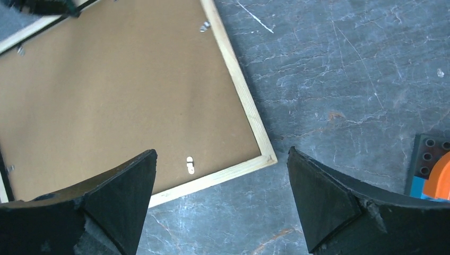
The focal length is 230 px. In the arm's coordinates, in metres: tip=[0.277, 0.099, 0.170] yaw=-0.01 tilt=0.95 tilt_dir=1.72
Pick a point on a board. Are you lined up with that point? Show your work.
Board: at (124, 84)
Where the gripper would land if it went straight down: (248, 145)
Offset right in the image ≈ -0.186 m
Offset up in the image ≈ 0.090 m
Image right, in the arm's axes = (cos(yaw), sin(yaw)) = (cos(-0.01), sin(-0.01)) = (1.000, -0.010)
Image up, in the arm's axes = (-sin(yaw), cos(yaw)) = (0.010, 1.000)
Move = offset right × image right + offset up × image up = -0.186 × (1.000, -0.010) + 0.090 × (0.010, 1.000) = (-0.185, 0.092) m
Goal = tip + move = (0.277, 0.099) + (-0.185, 0.092) = (0.092, 0.191) m
Distance to move = √((-0.185)² + 0.092²) = 0.207 m
Lined up (within 0.02 m)? 0.207 ≥ 0.02, so no
